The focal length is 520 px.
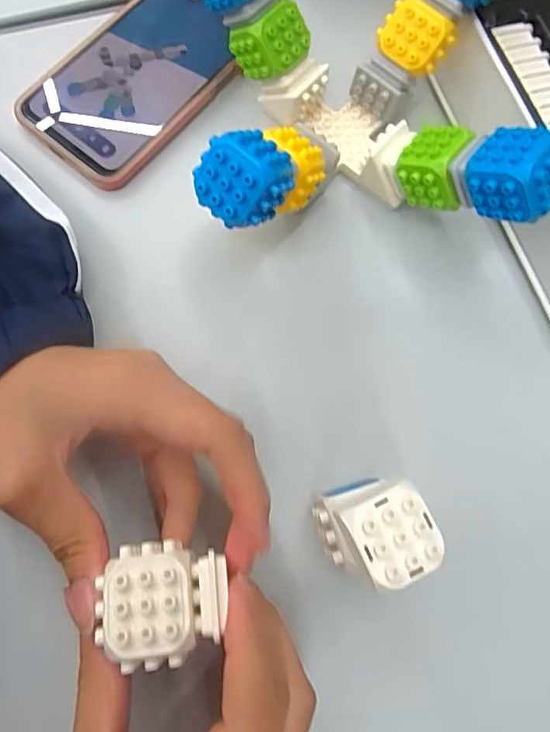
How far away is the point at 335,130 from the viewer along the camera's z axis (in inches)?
11.75

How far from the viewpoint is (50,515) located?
0.194 metres

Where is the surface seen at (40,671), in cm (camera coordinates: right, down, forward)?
(-10.5, 13.3, 24.8)

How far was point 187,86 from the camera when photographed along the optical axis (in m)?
0.288

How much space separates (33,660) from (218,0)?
0.324m

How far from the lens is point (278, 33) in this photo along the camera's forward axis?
0.247 m

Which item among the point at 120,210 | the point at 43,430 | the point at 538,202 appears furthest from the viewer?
the point at 120,210

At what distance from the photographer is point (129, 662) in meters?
0.188

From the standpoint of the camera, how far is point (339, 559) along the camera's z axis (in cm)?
23.3

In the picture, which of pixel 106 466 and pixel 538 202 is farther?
pixel 106 466

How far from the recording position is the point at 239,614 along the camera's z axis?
0.191 metres

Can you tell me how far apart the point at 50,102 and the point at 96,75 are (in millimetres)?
32

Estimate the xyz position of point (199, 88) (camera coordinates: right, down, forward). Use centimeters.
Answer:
(-4.5, -16.6, 28.8)

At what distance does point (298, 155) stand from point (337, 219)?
0.069 m

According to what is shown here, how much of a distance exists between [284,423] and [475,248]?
0.150m

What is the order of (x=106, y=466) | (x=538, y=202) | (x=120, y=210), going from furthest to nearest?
(x=120, y=210)
(x=106, y=466)
(x=538, y=202)

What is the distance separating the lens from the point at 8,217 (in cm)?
24.0

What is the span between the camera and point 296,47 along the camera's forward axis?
0.839ft

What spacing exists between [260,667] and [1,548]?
0.471 ft

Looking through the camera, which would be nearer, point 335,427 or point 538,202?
point 538,202

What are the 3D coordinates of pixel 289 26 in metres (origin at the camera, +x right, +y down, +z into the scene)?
(0.008, -0.177, 0.248)

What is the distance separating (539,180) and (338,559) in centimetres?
17.7
